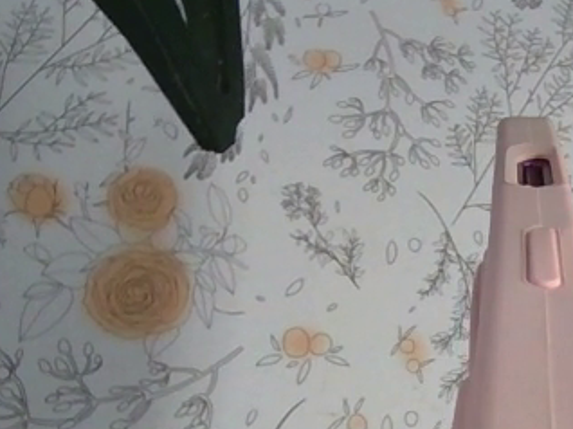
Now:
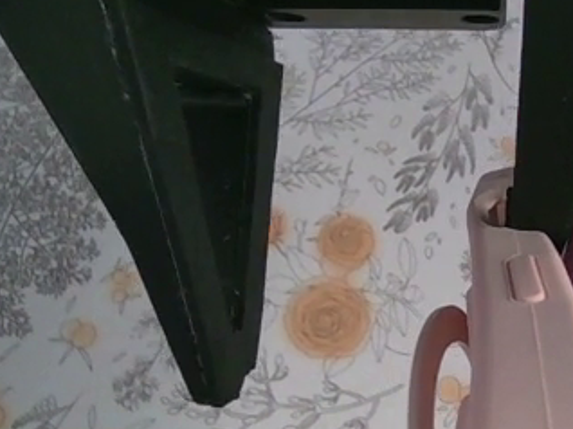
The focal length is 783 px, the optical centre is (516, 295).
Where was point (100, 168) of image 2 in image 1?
moved
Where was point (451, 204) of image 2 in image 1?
[259, 136]
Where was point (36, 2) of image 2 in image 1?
moved
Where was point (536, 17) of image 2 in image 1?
moved
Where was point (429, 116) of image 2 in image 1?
hidden
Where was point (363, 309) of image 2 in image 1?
[178, 272]
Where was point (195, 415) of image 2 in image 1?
out of view
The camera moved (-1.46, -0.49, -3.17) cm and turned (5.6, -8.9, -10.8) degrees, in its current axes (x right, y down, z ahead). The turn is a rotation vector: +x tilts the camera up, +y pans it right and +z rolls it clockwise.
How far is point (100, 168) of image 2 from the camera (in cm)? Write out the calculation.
Same point in image 1: it moved, so can't triangulate
Depth by eye ~ 11.7 cm
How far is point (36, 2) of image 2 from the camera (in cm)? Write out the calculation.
Same point in image 1: it moved, so can't triangulate
Depth by eye ~ 10.6 cm
